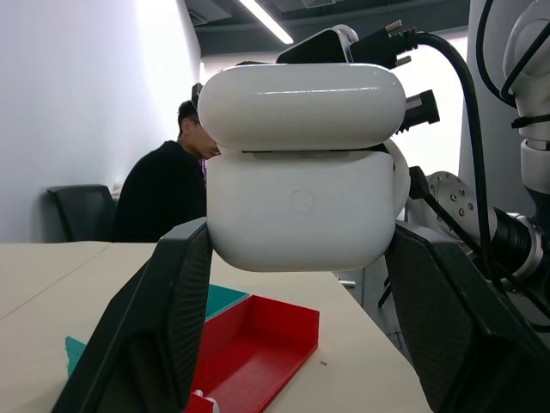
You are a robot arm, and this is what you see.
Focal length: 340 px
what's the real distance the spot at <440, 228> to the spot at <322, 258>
about 0.209 m

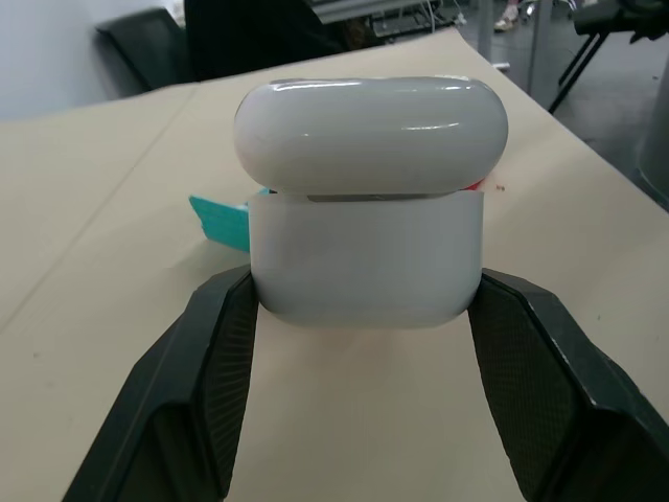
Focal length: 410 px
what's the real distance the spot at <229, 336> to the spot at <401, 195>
about 0.042 m

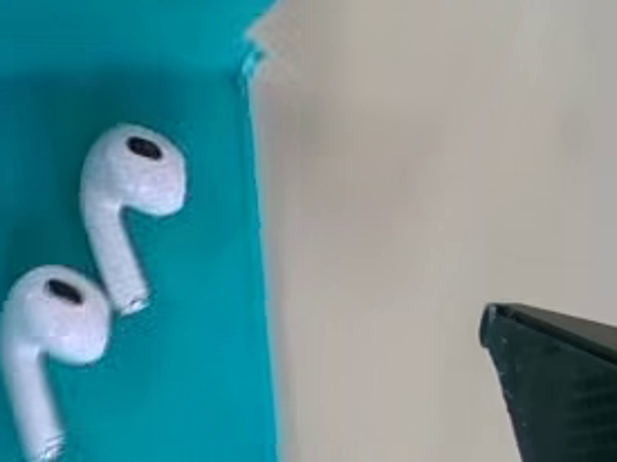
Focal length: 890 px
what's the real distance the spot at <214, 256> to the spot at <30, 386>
about 0.045 m

